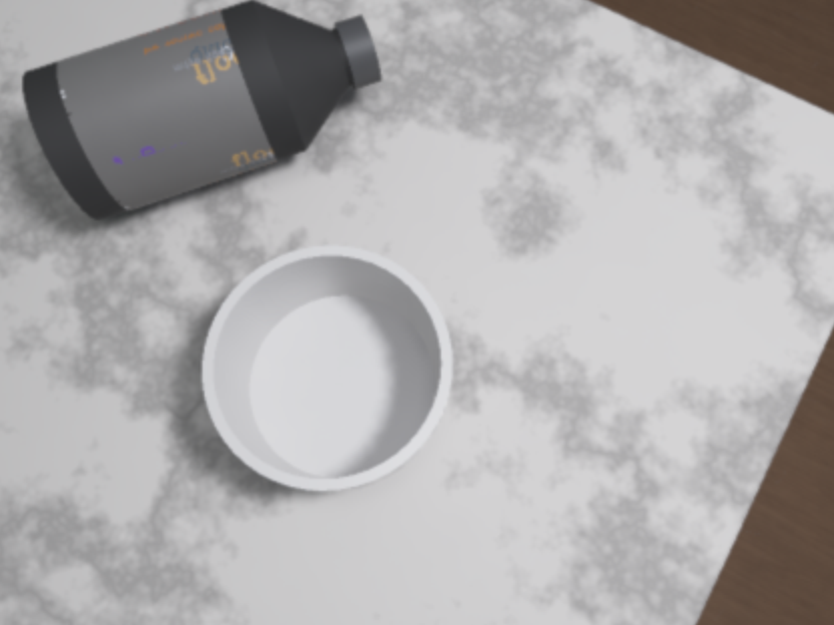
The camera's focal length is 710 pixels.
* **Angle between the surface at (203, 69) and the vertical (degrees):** 76
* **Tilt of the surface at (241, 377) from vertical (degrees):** 6
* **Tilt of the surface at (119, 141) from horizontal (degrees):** 42
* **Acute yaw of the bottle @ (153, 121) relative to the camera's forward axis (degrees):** 75
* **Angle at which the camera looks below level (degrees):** 74
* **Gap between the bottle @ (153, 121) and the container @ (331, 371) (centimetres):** 5.6
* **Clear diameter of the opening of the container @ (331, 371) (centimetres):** 9.0
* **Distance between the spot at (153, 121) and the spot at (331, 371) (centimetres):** 13.0
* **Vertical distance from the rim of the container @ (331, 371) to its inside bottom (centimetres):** 4.7
